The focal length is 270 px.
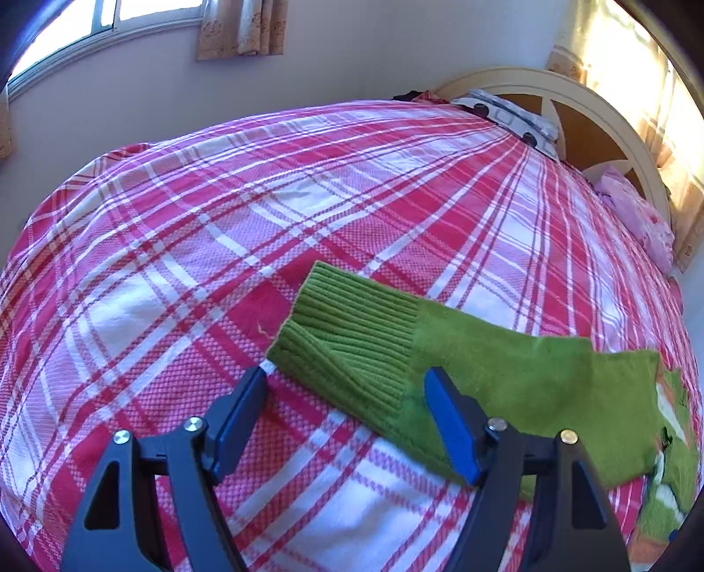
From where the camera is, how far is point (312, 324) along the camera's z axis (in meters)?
0.127

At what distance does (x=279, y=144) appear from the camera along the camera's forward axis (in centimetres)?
26.4

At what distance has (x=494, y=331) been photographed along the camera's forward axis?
14.5 centimetres

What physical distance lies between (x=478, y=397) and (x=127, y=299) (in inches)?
7.76

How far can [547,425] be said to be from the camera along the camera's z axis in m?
0.111

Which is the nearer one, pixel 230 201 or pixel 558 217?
pixel 230 201

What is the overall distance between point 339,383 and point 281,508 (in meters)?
0.059

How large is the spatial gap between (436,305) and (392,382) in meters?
0.057

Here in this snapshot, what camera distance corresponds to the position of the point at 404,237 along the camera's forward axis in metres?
0.191

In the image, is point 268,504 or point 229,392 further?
point 229,392

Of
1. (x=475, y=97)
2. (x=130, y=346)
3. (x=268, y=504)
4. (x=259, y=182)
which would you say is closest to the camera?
(x=268, y=504)

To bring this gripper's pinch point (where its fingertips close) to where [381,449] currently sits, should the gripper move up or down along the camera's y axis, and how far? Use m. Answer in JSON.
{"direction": "down", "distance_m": 0.027}

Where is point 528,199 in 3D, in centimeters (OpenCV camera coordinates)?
(28.2, -15.5, 31.9)

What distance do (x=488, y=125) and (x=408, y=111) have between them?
508 mm

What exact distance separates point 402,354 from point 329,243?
8.6cm

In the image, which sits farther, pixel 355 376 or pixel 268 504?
pixel 355 376

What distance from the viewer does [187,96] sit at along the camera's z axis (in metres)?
0.691

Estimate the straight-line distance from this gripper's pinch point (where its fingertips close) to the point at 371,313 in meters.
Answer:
0.032

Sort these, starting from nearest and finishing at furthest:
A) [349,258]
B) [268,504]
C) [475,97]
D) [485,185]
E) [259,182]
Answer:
[268,504] < [349,258] < [259,182] < [485,185] < [475,97]

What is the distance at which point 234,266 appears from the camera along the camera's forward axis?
0.145 m

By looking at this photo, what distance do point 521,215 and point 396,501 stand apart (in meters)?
0.336

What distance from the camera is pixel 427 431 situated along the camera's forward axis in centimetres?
10.3

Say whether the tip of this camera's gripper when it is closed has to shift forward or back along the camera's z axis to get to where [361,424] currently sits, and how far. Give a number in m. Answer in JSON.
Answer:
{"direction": "back", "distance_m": 0.024}

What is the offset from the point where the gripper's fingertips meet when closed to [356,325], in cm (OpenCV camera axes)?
(0.6, -2.3, 0.0)

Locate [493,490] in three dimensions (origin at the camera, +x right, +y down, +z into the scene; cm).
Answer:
(3.5, 4.5, 4.5)

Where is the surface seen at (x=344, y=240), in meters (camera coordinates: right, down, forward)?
(0.001, -0.040, 0.175)

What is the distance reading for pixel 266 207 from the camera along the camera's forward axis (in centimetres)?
18.4
